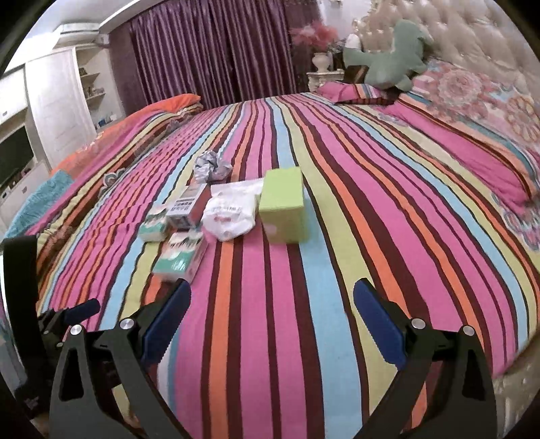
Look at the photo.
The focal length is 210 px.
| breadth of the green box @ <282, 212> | 46 mm |
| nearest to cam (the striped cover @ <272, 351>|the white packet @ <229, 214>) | the striped cover |
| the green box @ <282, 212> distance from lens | 212 mm |
